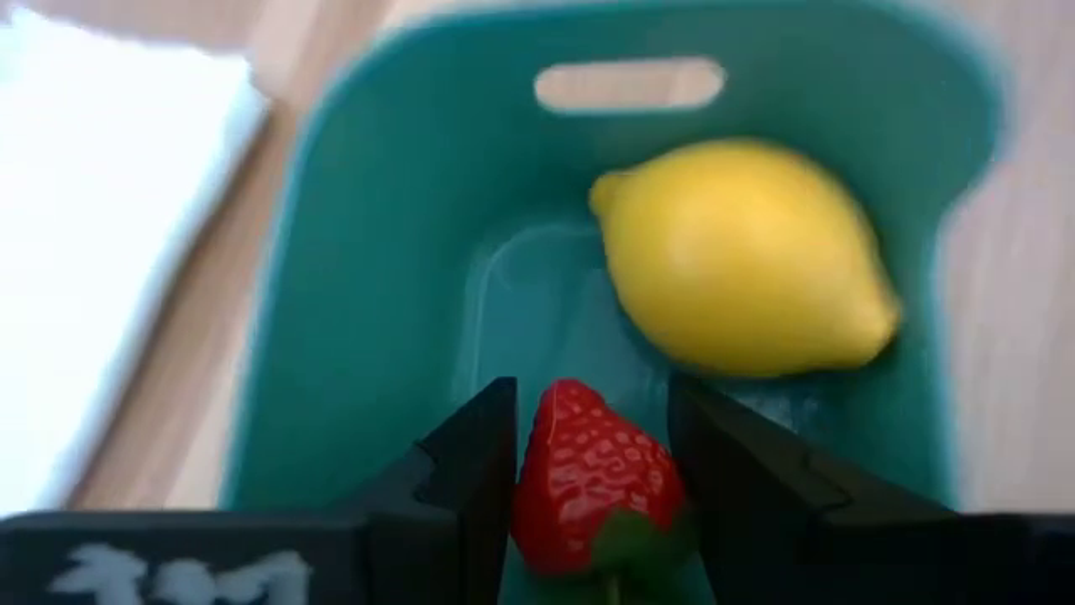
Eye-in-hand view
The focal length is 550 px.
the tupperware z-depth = 0.101 m
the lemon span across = 0.045 m
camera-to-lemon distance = 0.090 m
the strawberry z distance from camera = 0.087 m
